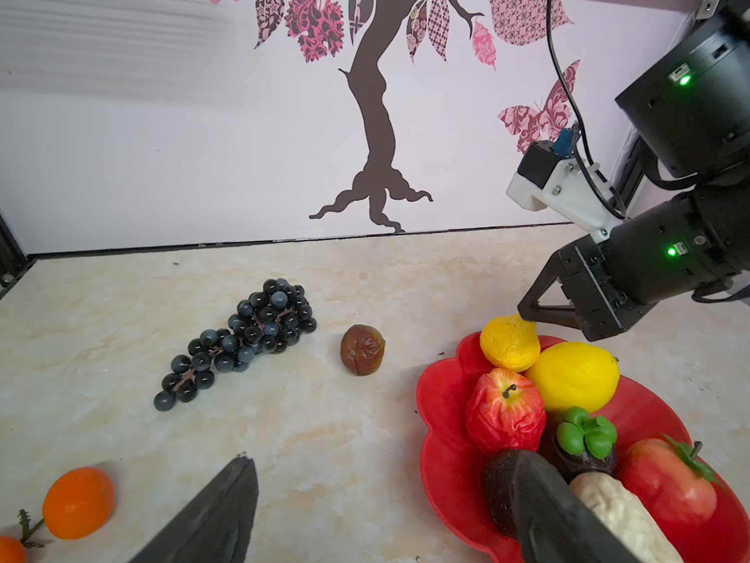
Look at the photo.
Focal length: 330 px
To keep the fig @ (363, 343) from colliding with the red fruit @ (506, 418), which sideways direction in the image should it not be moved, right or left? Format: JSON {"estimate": "right"}
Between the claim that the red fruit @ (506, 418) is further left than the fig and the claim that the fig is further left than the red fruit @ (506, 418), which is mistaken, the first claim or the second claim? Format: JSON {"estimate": "the first claim"}
